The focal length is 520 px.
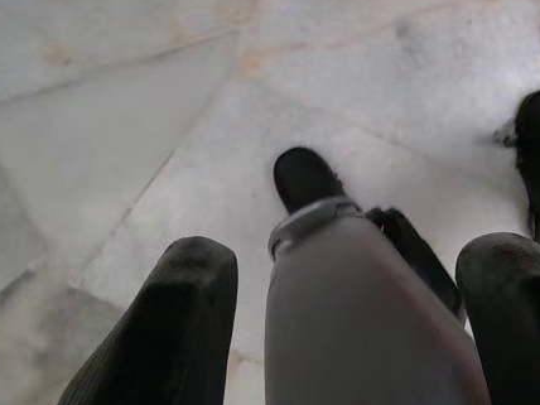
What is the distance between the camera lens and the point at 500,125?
1.956 ft

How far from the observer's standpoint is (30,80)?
2.113 feet

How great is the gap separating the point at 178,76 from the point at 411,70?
0.274 metres

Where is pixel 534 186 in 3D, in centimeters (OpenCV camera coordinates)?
(30.8, -2.0, 57.7)

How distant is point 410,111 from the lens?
0.604 metres

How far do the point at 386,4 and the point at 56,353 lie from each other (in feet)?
1.943

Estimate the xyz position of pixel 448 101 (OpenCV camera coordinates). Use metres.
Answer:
(0.212, -0.120, 0.599)

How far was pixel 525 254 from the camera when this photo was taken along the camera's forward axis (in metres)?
0.083

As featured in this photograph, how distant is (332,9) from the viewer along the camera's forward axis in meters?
0.601

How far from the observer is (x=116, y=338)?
2.68 inches

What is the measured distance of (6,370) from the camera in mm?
687

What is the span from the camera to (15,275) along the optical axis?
0.670 m

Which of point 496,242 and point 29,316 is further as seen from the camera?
point 29,316

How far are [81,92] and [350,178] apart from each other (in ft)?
1.100

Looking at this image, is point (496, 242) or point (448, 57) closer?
point (496, 242)

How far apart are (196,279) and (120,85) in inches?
23.52

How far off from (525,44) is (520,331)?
61.2 cm

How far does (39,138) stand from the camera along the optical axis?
25.56 inches

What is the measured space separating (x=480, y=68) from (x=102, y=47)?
1.453 ft

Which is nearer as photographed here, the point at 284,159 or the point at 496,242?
the point at 496,242

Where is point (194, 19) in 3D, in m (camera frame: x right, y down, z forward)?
(-0.085, -0.212, 0.617)
